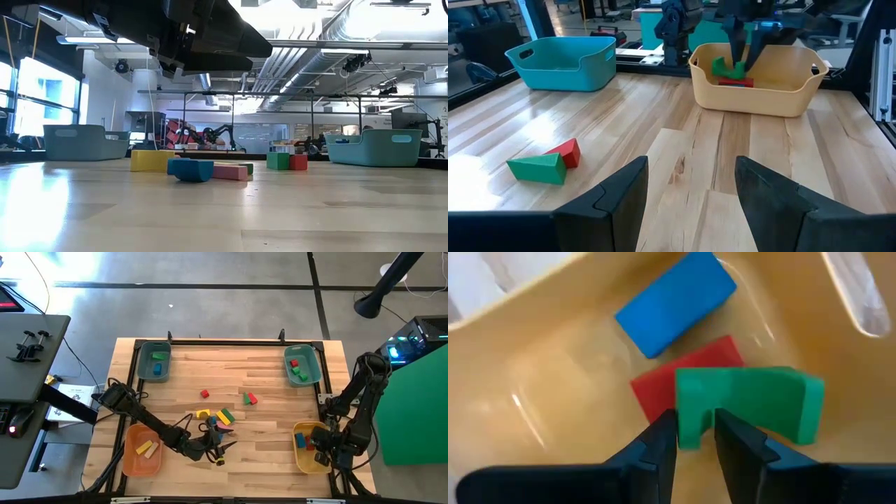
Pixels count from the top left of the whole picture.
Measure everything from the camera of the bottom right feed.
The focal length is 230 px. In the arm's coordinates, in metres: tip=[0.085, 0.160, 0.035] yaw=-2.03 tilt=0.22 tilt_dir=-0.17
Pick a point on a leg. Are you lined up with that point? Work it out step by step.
Leg: at (693, 430)
Spot straight below the gripper: (698, 417)
Gap right in the picture ~ -0.002 m
Gap up in the picture ~ -0.004 m
Picture right, in the arm's axes = (cos(yaw), sin(yaw)) = (cos(-2.03), sin(-2.03)) = (-0.443, -0.896)
Picture up, in the arm's axes = (-sin(yaw), cos(yaw)) = (0.896, -0.443)
Move = gap right * picture right + gap up * picture up = -0.002 * (-0.443, -0.896) + (-0.004) * (0.896, -0.443) = (-0.003, 0.004) m
New position = tip + move = (0.085, 0.160) + (-0.003, 0.004) = (0.082, 0.164) m
Distance to move = sqrt((-0.003)**2 + 0.004**2) = 0.005 m
Lined up (within 0.02 m)? 0.005 < 0.02, so yes
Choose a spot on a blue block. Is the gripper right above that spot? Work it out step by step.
Blue block: at (675, 302)
Spot straight below the gripper: (698, 417)
Gap right in the picture ~ -0.011 m
Gap up in the picture ~ 0.055 m
Picture right, in the arm's axes = (cos(yaw), sin(yaw)) = (cos(-2.03), sin(-2.03)) = (-0.443, -0.896)
Picture up, in the arm's axes = (-sin(yaw), cos(yaw)) = (0.896, -0.443)
Move = gap right * picture right + gap up * picture up = -0.011 * (-0.443, -0.896) + 0.055 * (0.896, -0.443) = (0.054, -0.015) m
New position = tip + move = (0.085, 0.160) + (0.054, -0.015) = (0.139, 0.145) m
Distance to move = sqrt(0.054**2 + (-0.015)**2) = 0.056 m
Lined up (within 0.02 m)? 0.056 >= 0.02, so no
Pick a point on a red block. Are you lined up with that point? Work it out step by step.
Red block: at (656, 388)
Spot straight below the gripper: (698, 417)
Gap right in the picture ~ -0.022 m
Gap up in the picture ~ 0.010 m
Picture right, in the arm's axes = (cos(yaw), sin(yaw)) = (cos(-2.03), sin(-2.03)) = (-0.443, -0.896)
Picture up, in the arm's axes = (-sin(yaw), cos(yaw)) = (0.896, -0.443)
Move = gap right * picture right + gap up * picture up = -0.022 * (-0.443, -0.896) + 0.010 * (0.896, -0.443) = (0.019, 0.015) m
New position = tip + move = (0.085, 0.160) + (0.019, 0.015) = (0.104, 0.175) m
Distance to move = sqrt(0.019**2 + 0.015**2) = 0.024 m
Lined up (within 0.02 m)? 0.024 >= 0.02, so no
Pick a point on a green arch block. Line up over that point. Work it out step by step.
Green arch block: at (756, 401)
Spot straight below the gripper: (698, 417)
Gap right in the picture ~ 0.029 m
Gap up in the picture ~ 0.007 m
Picture right, in the arm's axes = (cos(yaw), sin(yaw)) = (cos(-2.03), sin(-2.03)) = (-0.443, -0.896)
Picture up, in the arm's axes = (-sin(yaw), cos(yaw)) = (0.896, -0.443)
Move = gap right * picture right + gap up * picture up = 0.029 * (-0.443, -0.896) + 0.007 * (0.896, -0.443) = (-0.007, -0.029) m
New position = tip + move = (0.085, 0.160) + (-0.007, -0.029) = (0.078, 0.131) m
Distance to move = sqrt((-0.007)**2 + (-0.029)**2) = 0.030 m
Already lined up (within 0.02 m)? 0.030 >= 0.02, so no
